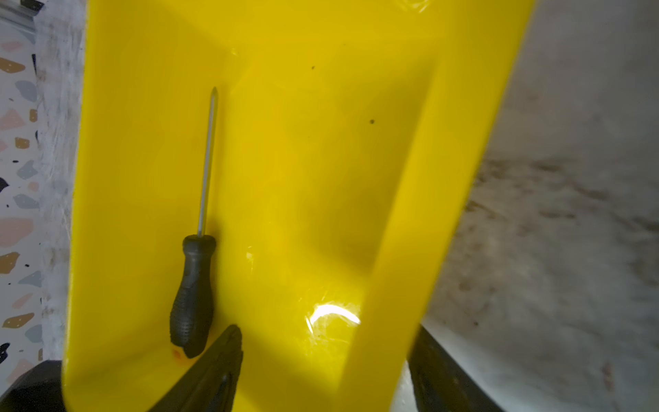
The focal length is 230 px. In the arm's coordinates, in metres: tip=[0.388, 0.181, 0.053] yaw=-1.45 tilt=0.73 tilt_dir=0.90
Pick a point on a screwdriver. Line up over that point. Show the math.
Screwdriver: at (194, 286)
Where the gripper would land: (354, 307)
Gap right in the image: about -0.107 m
Gap up in the image: about 0.000 m
Image right, in the arm's axes = (cos(yaw), sin(yaw)) = (cos(-1.45), sin(-1.45)) = (0.121, -0.993)
Image up, in the arm's axes = (-sin(yaw), cos(yaw)) = (0.993, 0.121)
Move = gap right * image right + gap up * image up = -0.107 * (0.121, -0.993) + 0.000 * (0.993, 0.121) = (-0.013, 0.106) m
New position = tip + move = (0.388, 0.181) + (-0.013, 0.106) = (0.375, 0.287) m
Length of the move = sqrt((-0.013)^2 + 0.106^2) = 0.107 m
Lined up already (within 0.02 m)? 0.107 >= 0.02, so no
